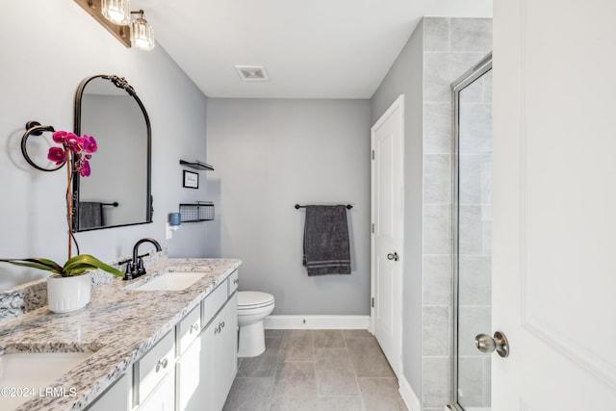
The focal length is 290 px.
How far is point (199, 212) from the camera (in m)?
2.592
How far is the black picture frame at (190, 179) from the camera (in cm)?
251.2
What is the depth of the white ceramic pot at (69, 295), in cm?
101.9
